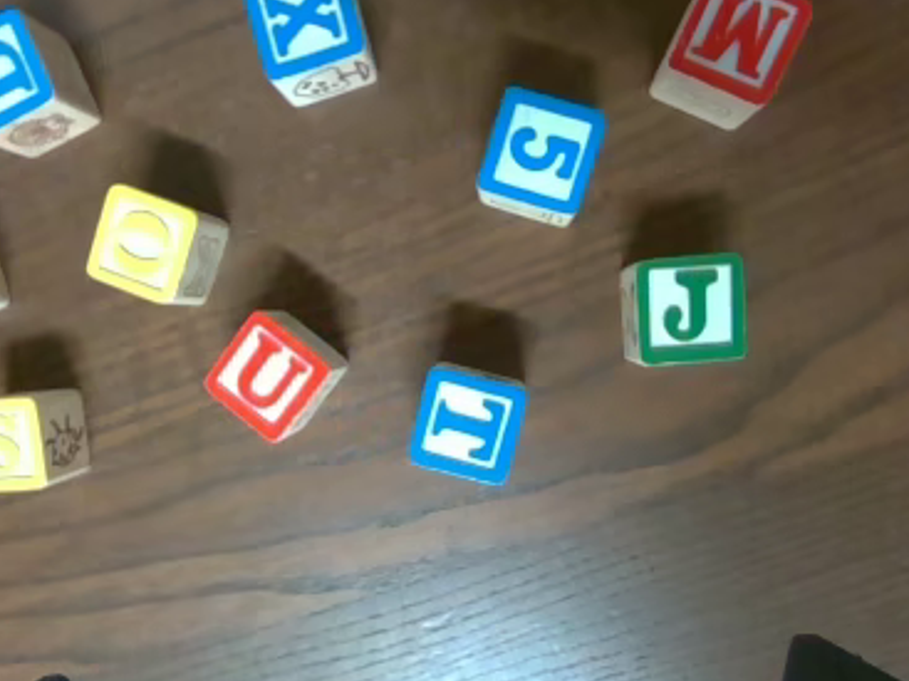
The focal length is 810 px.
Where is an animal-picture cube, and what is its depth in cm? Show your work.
Location: (159, 241)
Endpoints: (98, 229), (217, 271)
Size in the image = sqrt((217 - 98)^2 + (271 - 229)^2) = 126 px
Real size: about 3.8 cm
Distance from the camera = focal length * real size / size in the image = 810 * 3.8 / 126 = 24.4 cm
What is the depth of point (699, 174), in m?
0.253
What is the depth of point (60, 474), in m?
0.270
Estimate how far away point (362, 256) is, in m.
0.269
